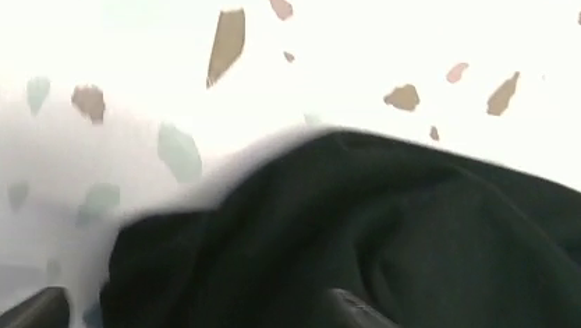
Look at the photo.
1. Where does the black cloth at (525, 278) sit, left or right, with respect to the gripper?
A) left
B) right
B
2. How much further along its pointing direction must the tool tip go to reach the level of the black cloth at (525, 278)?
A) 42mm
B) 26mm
A
